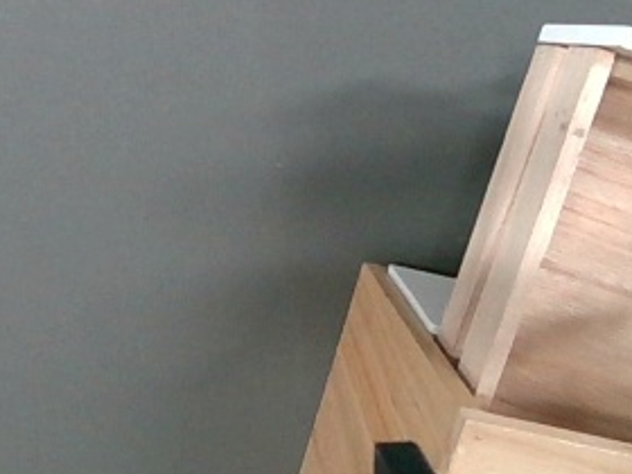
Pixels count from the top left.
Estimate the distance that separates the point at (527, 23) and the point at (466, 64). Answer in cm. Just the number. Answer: 4.3
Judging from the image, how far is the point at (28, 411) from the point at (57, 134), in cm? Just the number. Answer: 19.1
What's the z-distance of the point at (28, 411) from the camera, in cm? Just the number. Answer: 57.4
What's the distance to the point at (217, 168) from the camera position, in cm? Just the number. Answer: 54.4
